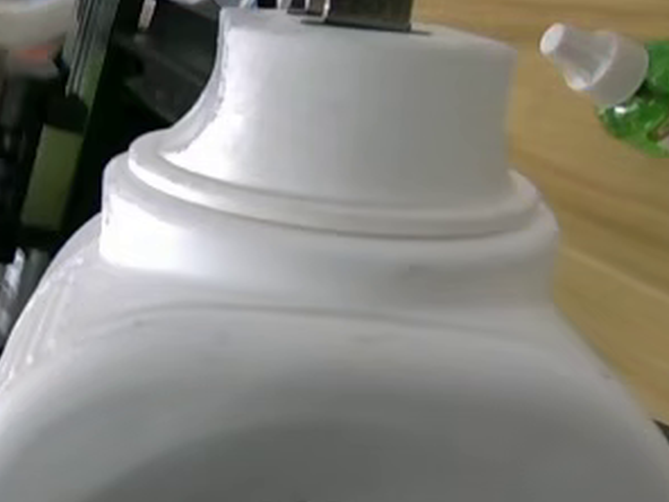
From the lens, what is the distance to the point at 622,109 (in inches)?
15.81

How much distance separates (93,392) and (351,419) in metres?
0.018

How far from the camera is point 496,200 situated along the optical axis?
0.228 ft

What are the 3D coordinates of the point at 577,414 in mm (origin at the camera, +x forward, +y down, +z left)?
(64, 11, -17)

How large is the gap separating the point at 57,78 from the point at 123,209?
0.355 feet

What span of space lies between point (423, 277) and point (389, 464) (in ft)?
0.043

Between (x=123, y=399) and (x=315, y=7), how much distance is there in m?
0.036

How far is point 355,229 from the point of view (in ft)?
0.208

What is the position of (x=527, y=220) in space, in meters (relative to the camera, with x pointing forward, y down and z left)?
(0.070, -0.002, -0.014)

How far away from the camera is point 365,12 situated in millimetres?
73

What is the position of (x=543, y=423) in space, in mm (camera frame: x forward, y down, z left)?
(64, 12, -14)

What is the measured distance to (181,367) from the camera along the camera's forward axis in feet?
0.193

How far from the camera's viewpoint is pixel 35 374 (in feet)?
0.197

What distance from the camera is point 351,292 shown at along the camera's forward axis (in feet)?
0.206

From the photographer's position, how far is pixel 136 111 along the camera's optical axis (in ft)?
0.572

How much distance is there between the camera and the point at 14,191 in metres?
0.167

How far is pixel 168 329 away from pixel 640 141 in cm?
38.3

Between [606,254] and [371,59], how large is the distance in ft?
1.239
